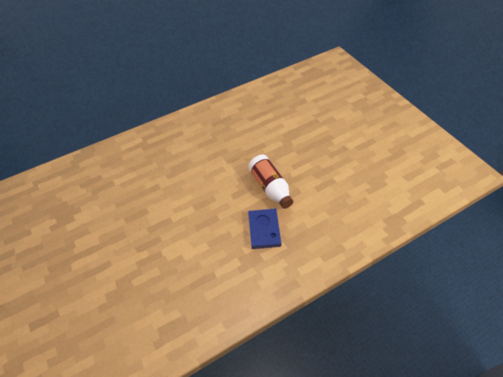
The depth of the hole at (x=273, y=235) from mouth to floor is 8mm.
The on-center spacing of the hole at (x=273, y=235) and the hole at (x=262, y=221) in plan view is 43mm.
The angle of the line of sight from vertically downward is 37 deg.
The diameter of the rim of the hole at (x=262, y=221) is 32mm.
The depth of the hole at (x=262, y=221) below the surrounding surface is 4mm.
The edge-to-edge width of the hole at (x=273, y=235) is 13mm.
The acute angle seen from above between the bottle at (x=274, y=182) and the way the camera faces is 26 deg.
